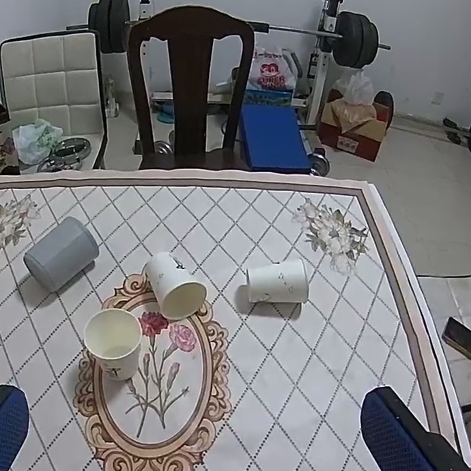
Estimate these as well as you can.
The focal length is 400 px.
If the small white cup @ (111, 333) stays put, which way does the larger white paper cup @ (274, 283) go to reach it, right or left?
Left.
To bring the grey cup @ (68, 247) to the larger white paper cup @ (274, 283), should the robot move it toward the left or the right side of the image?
Right.
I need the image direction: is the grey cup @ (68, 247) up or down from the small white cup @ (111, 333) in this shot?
Up.
